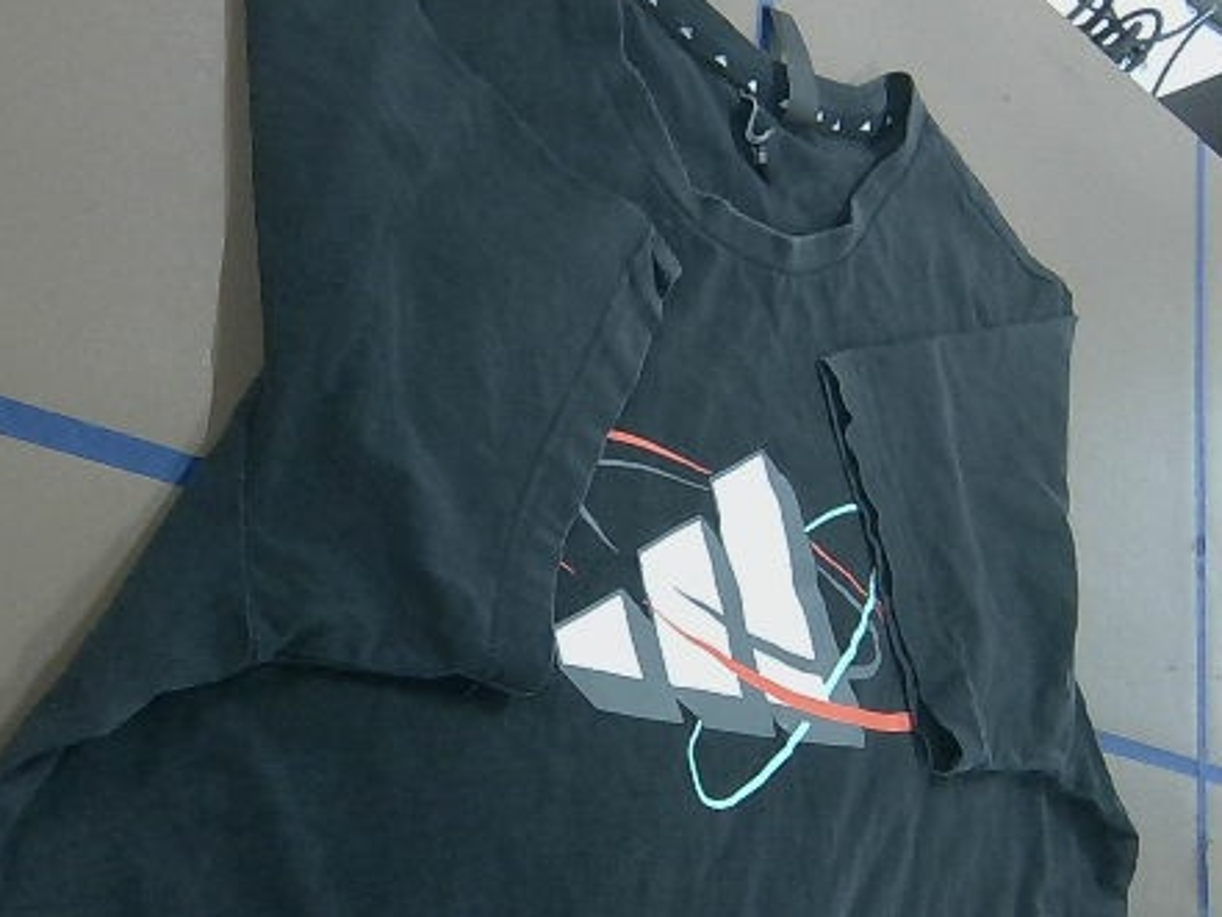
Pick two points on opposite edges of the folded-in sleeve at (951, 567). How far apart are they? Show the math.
Actual size ≈ 20.4 cm
Opposite edges: (947, 336), (956, 770)
Apparent size = √((956 - 947)² + (770 - 336)²) = 434 px
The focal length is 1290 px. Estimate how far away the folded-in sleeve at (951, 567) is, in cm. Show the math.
Distance = focal length × actual size / apparent size = 1290 × 20.4 / 434 = 60.6 cm
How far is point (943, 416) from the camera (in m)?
0.59
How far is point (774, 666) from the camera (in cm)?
50.6
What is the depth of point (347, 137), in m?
0.41
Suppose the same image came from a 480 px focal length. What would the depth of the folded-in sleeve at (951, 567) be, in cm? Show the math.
Distance = focal length × actual size / apparent size = 480 × 20.4 / 434 = 22.6 cm
